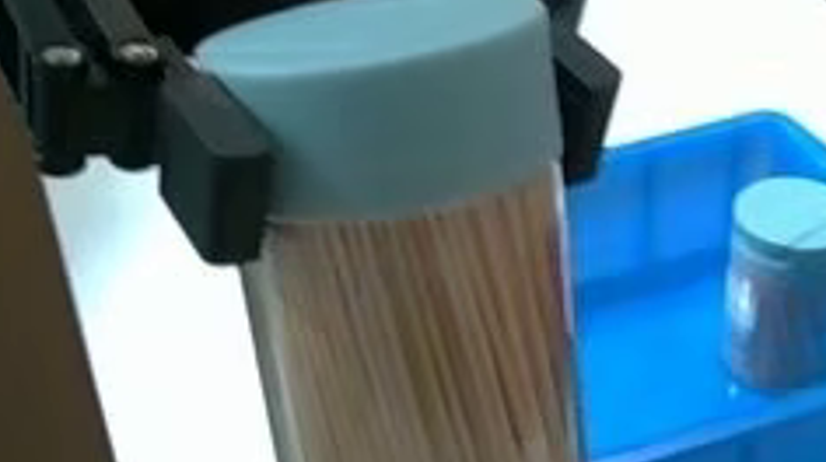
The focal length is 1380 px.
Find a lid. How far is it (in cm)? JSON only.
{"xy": [407, 103], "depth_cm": 17.6}
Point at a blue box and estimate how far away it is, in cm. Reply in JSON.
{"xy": [701, 460], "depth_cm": 49.2}
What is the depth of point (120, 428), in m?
0.60
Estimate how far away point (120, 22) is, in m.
0.19
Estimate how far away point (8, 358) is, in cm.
101.7
